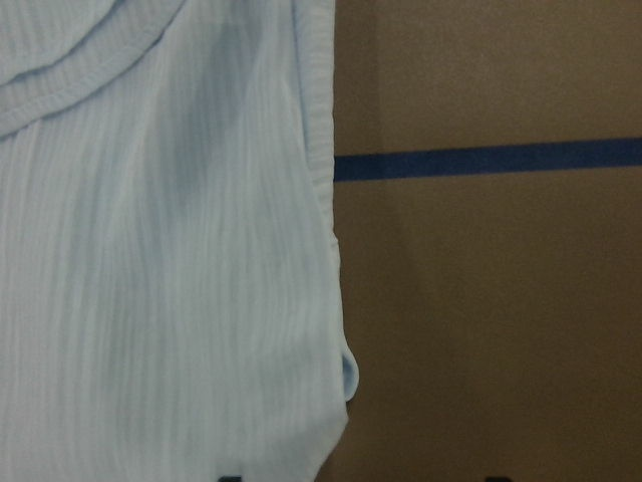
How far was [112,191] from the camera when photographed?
0.186m

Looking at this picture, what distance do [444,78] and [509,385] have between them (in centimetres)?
11.3

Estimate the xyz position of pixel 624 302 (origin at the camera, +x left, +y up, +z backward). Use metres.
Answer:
(-0.103, -0.022, -0.158)

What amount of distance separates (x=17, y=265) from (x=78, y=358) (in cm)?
4.7

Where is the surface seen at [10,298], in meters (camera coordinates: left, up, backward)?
(0.127, -0.024, -0.189)

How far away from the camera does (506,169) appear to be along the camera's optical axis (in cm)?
16.8

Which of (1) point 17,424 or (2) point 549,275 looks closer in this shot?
(2) point 549,275

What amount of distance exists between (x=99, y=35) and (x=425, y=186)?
14.7 cm

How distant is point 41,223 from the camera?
189 mm

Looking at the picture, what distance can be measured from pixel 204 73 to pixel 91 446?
151 mm

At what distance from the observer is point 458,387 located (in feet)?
0.544

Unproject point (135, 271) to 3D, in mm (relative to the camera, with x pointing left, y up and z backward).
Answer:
(73, -13, -182)

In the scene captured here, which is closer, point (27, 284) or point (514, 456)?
point (514, 456)

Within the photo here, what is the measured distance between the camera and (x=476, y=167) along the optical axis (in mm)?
169

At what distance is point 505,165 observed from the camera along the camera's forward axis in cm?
16.8

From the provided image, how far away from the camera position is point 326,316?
6.39 inches

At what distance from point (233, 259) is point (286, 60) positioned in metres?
0.077

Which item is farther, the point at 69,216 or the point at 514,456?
the point at 69,216

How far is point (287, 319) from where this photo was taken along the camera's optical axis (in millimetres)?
167

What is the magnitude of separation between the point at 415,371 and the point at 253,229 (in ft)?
0.259

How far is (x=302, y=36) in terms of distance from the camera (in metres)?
0.172
